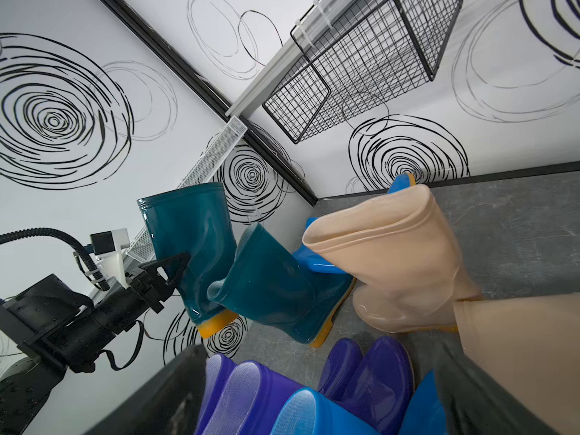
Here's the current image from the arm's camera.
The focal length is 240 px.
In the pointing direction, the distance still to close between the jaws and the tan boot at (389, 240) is 0.156 meters.
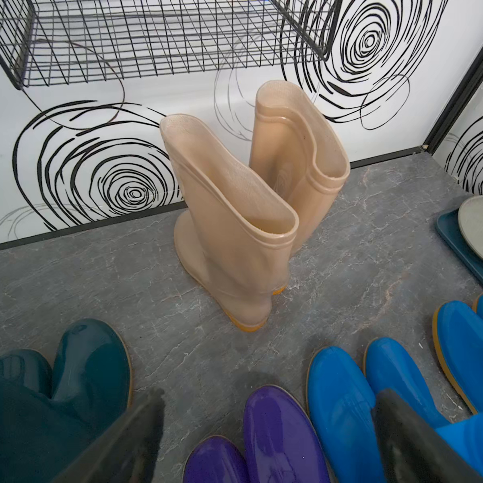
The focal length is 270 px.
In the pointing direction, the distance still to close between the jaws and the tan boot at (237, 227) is 0.144 meters.
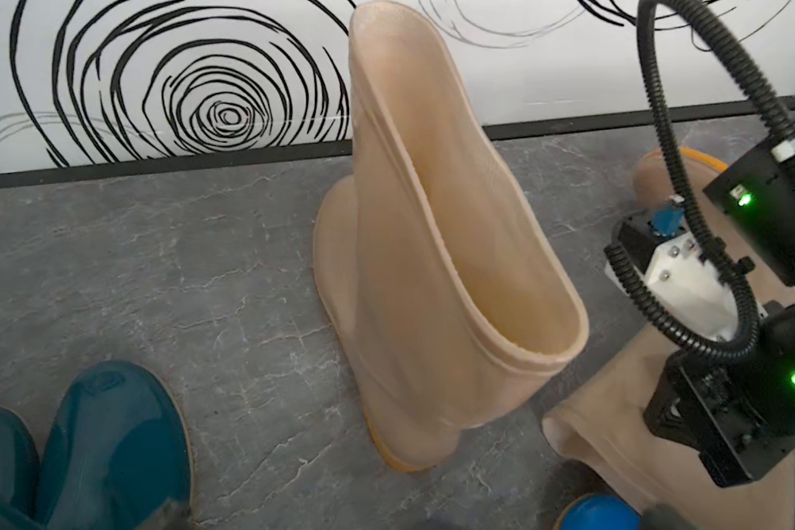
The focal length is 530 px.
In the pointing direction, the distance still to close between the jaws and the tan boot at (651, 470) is 0.179 meters.
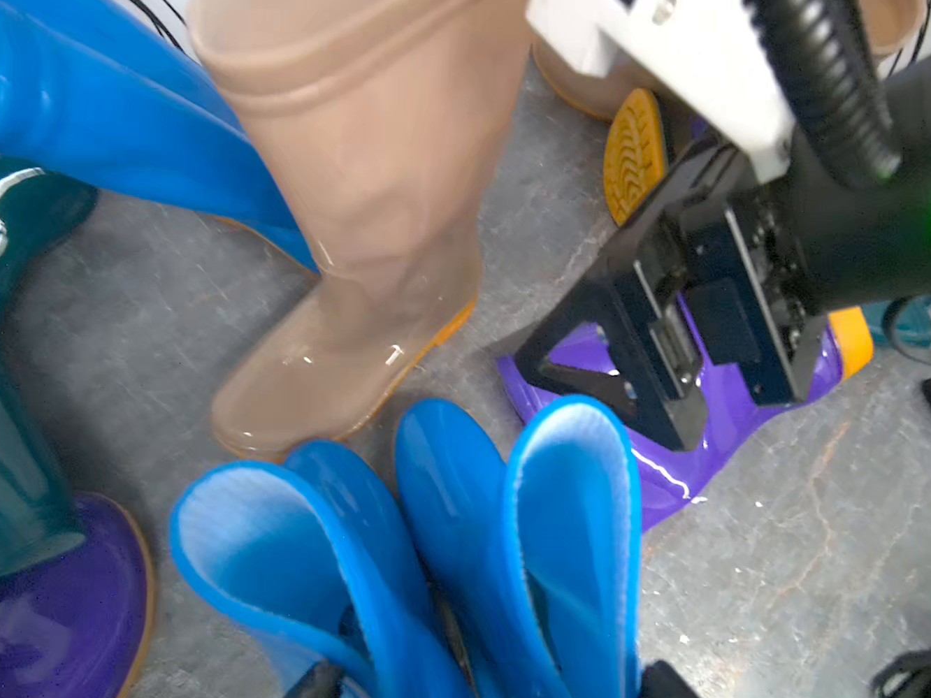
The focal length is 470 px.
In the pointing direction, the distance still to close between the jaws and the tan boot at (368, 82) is 0.140 meters.
